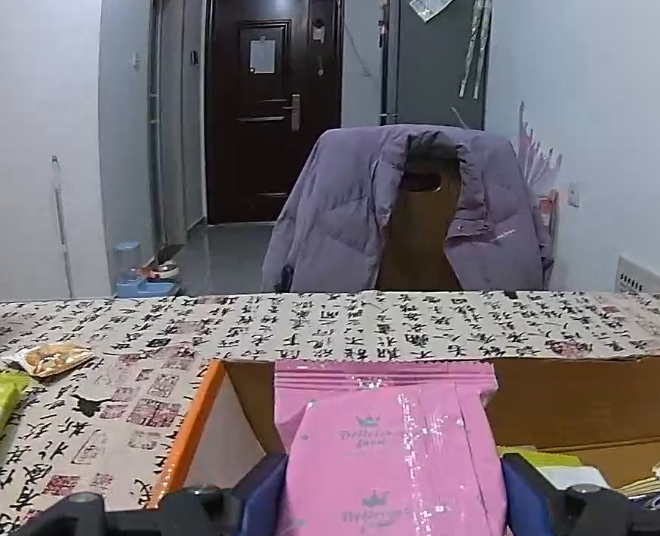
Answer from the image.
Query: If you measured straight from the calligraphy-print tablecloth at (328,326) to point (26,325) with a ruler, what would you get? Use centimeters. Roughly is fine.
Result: 34cm
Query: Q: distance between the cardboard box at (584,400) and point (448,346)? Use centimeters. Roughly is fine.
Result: 19cm
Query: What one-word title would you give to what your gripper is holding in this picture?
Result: Snack
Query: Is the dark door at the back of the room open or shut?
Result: The dark door is shut.
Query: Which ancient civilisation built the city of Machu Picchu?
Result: Machu Picchu was built by the Inca civilisation.
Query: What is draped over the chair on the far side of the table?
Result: A purple puffer jacket
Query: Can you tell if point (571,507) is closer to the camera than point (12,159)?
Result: yes
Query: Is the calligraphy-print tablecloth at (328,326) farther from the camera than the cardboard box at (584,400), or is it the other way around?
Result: the calligraphy-print tablecloth
